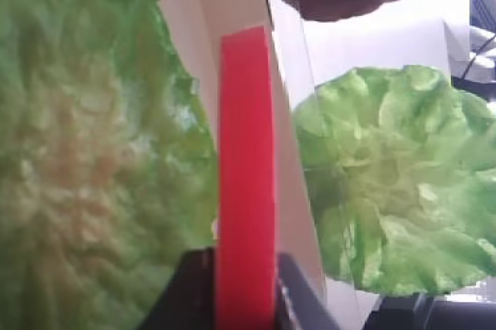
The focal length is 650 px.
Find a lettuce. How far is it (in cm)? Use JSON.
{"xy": [422, 180], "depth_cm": 30.1}
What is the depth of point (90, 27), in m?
0.163
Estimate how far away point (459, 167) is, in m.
0.293
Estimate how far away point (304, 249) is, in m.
0.273
